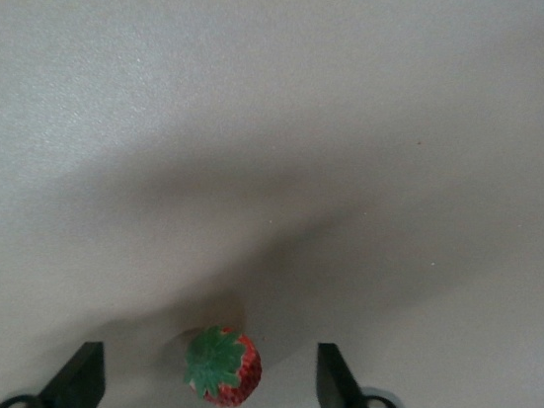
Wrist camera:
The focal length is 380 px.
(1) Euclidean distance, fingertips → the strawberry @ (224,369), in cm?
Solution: 1.2 centimeters
